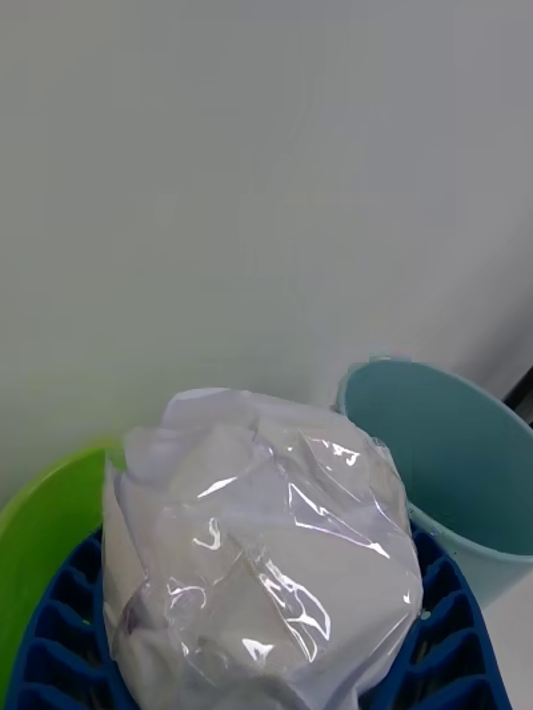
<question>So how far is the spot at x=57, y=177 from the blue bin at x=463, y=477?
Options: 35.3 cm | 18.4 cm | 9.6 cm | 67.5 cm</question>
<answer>35.3 cm</answer>
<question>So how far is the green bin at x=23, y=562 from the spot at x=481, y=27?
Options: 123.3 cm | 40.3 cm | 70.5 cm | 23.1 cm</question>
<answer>40.3 cm</answer>
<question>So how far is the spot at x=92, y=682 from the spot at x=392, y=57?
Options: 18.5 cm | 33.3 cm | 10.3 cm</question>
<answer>33.3 cm</answer>
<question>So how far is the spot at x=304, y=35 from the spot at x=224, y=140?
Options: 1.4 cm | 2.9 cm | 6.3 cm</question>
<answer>6.3 cm</answer>
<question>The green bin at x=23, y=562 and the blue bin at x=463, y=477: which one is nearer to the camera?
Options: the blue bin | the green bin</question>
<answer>the green bin</answer>
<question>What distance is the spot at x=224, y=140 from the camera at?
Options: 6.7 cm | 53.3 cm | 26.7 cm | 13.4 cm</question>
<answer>26.7 cm</answer>
